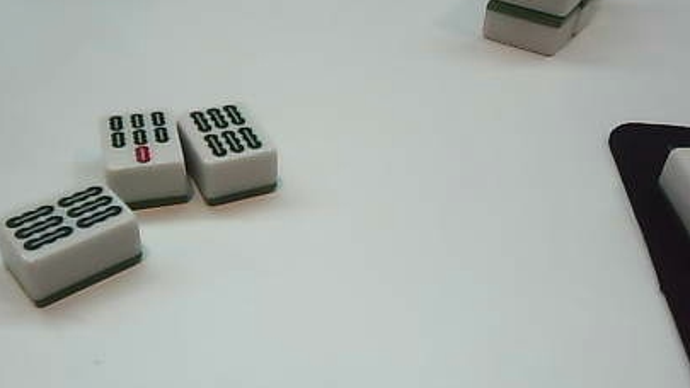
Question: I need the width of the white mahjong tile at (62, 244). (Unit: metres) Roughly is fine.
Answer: 0.05 metres

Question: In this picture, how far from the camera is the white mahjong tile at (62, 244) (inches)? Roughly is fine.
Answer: 11 inches

